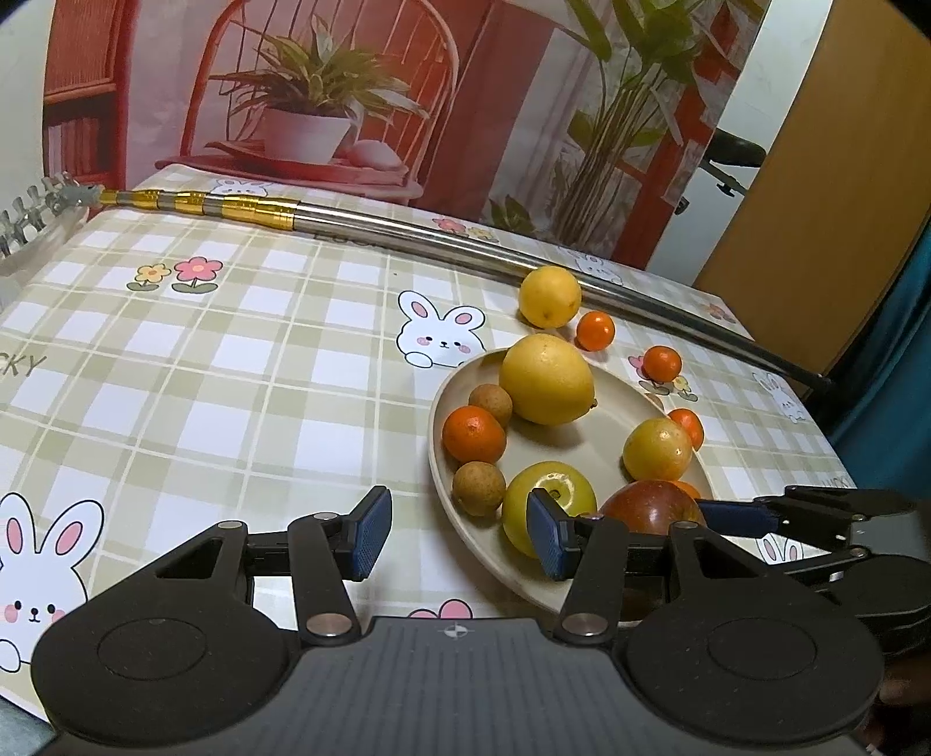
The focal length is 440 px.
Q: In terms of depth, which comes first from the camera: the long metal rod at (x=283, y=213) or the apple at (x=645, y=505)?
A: apple
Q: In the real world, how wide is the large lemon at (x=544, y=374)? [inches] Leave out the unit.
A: 2.0
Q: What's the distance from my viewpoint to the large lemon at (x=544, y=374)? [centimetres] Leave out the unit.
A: 24.9
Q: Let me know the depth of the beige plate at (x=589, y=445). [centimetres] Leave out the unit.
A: 28.2
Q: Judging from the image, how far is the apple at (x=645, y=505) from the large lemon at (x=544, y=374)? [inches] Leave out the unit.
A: 3.9
